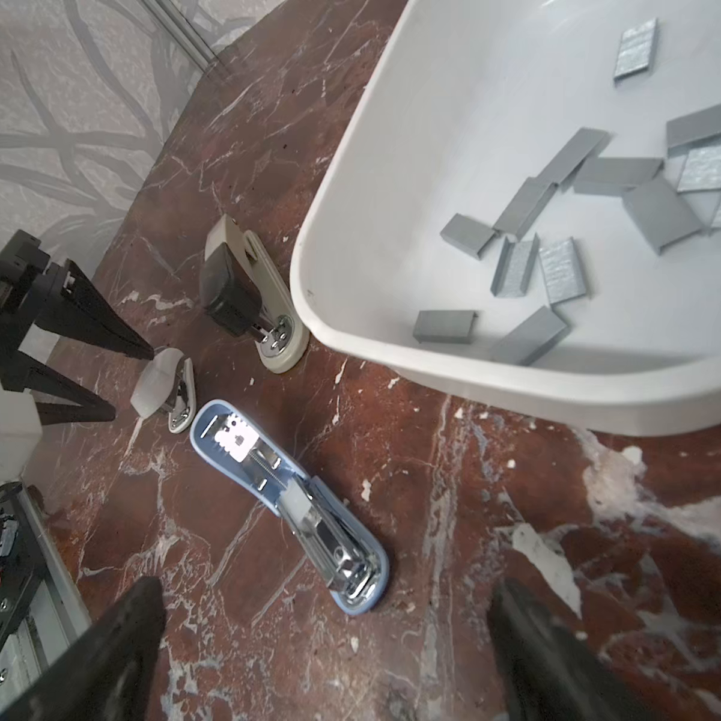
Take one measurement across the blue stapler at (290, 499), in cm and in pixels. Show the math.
True size ≈ 11.1 cm
Endpoints: (204, 405), (380, 598)
Size in the image = sqrt((380 - 204)^2 + (598 - 405)^2) = 261 px
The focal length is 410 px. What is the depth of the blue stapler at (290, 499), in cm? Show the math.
Depth = focal length * true size / size in the image = 410 * 11.1 / 261 = 17.4 cm
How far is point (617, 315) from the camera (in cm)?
14.4
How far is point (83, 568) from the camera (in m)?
0.31
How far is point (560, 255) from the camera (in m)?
0.16
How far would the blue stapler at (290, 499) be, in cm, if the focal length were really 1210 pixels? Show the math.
Depth = focal length * true size / size in the image = 1210 * 11.1 / 261 = 51.5 cm
